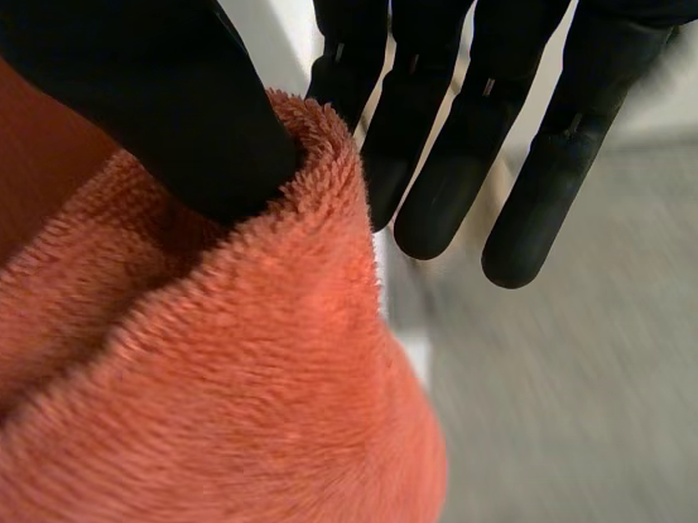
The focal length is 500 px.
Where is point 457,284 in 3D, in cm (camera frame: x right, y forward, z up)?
(17.4, 79.4, -3.8)

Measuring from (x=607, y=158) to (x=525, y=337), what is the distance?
35.9 cm

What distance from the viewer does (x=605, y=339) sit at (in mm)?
666

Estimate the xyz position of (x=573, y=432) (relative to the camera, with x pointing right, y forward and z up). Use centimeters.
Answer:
(28.5, 61.6, -21.7)

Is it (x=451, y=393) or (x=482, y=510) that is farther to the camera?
(x=451, y=393)

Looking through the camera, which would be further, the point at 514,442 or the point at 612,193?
the point at 612,193

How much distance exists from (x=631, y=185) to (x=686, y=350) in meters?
0.29

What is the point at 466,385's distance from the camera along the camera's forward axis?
2.293 feet

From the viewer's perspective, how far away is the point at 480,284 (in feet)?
2.56

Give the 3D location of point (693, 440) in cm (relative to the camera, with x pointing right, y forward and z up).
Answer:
(40.6, 56.6, -21.1)

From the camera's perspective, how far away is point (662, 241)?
0.72 metres

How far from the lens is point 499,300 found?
0.75 meters

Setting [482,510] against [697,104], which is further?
[697,104]

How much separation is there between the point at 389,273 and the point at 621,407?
358mm

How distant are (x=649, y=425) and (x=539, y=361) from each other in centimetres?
15.0

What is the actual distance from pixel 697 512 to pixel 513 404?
226 mm

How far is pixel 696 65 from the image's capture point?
751 mm

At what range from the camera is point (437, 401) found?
699 millimetres

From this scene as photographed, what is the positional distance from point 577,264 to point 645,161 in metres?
0.23

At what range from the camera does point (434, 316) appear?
775 mm

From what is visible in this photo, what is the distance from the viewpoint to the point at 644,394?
0.61 meters
